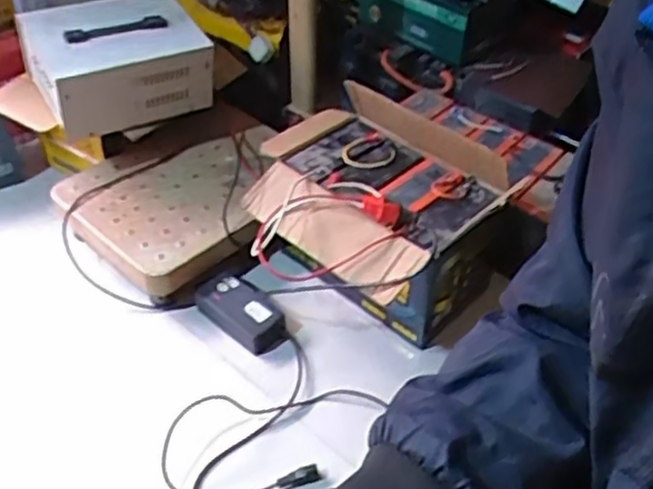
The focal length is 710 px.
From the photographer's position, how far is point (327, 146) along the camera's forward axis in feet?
3.720

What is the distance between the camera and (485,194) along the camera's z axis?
3.431ft

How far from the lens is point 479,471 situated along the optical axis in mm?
351

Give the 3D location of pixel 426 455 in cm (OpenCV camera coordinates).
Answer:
(5.0, 10.5, 35.4)

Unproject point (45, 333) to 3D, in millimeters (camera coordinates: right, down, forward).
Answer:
(-469, 148, 1203)

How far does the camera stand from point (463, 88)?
1.289 metres

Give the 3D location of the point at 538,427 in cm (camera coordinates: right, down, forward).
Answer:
(11.2, 9.7, 37.5)

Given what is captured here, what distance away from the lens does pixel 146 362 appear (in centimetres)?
118.3

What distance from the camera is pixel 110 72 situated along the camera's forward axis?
108.0 centimetres

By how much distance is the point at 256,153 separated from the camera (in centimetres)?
126.4

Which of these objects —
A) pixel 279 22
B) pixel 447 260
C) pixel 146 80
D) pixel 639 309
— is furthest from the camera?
pixel 279 22

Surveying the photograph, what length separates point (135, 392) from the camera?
47.48 inches

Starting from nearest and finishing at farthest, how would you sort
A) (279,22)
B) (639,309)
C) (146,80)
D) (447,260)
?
(639,309) → (447,260) → (146,80) → (279,22)

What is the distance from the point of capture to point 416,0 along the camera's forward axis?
126.3cm

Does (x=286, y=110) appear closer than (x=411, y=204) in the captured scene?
No

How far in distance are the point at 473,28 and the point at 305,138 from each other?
14.93 inches

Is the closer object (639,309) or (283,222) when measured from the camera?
(639,309)

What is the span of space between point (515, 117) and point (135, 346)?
0.757 metres

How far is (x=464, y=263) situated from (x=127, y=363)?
0.587 metres

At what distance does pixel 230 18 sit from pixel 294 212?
0.465 metres

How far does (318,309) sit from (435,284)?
0.645ft

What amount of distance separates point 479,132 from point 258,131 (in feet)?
1.340
